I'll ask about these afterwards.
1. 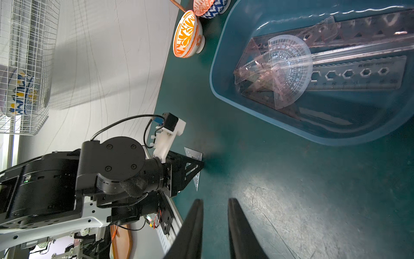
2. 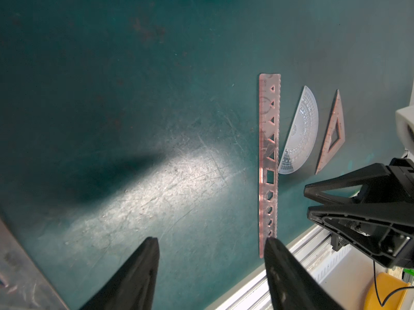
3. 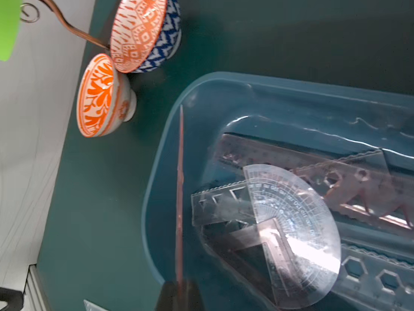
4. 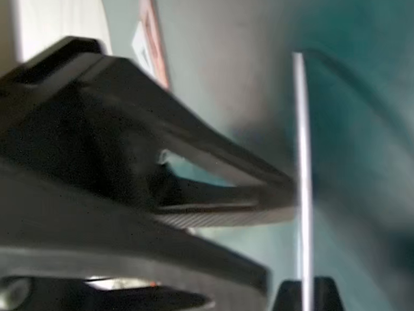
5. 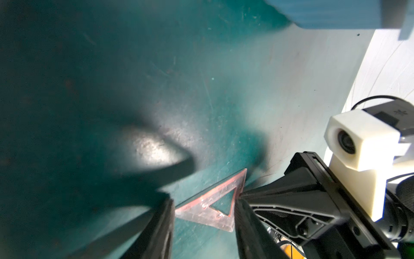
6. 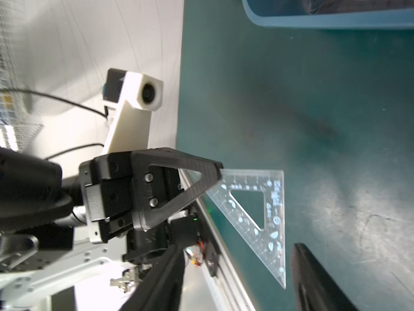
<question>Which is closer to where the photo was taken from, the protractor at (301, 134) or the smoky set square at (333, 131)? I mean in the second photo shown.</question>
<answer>The protractor.</answer>
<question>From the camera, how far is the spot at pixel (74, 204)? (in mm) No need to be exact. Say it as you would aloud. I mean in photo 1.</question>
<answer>One hundred ninety-two millimetres.</answer>
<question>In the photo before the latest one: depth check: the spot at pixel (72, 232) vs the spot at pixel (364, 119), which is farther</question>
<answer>The spot at pixel (364, 119).</answer>
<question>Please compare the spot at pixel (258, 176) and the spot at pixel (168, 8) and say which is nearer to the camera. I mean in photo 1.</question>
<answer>The spot at pixel (258, 176).</answer>
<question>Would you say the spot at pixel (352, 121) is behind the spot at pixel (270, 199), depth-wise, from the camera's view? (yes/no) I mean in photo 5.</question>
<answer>No.</answer>
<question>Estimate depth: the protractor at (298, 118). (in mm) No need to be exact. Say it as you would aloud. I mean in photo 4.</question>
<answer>One hundred ten millimetres.</answer>
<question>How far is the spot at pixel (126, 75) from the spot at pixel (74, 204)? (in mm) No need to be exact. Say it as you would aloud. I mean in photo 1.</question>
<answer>Five hundred six millimetres.</answer>
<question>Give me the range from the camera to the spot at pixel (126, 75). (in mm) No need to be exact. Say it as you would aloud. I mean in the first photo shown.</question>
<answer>Five hundred seventy-seven millimetres.</answer>
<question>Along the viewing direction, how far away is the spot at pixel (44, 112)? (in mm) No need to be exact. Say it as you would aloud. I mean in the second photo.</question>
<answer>One hundred one millimetres.</answer>
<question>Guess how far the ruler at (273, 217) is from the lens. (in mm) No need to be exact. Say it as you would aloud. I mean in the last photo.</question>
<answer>One hundred thirty-seven millimetres.</answer>
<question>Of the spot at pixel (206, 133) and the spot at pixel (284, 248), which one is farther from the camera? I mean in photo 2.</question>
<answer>The spot at pixel (206, 133).</answer>
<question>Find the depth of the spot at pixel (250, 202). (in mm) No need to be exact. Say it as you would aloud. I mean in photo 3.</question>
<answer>Two hundred twenty-one millimetres.</answer>
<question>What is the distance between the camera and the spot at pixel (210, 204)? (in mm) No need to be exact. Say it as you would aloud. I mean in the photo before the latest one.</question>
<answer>One hundred twenty-eight millimetres.</answer>
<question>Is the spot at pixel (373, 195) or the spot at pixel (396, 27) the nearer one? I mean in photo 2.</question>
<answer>The spot at pixel (373, 195).</answer>
